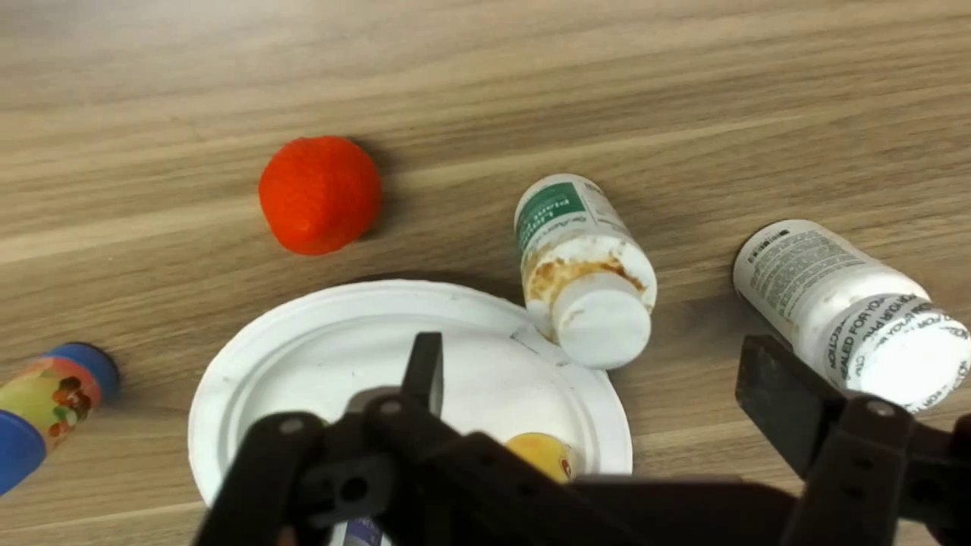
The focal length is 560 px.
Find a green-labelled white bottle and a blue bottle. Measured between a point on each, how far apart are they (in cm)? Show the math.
Green-labelled white bottle: at (589, 265), depth ≈ 16.4 cm
Blue bottle: at (60, 397), depth ≈ 24.0 cm
Offset across the image ≈ 22.1 cm
Depth offset = 24.0 − 16.4 = 7.6 cm
Total distance = √(offset across the image² + depth offset²) = √(22.1² + 7.6²) = 23.4 cm
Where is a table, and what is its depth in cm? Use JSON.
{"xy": [455, 98], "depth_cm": 22.4}
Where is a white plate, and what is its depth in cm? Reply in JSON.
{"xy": [364, 342], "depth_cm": 26.5}
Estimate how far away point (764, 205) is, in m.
0.24
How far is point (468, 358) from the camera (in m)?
0.27
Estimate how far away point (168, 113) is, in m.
0.23
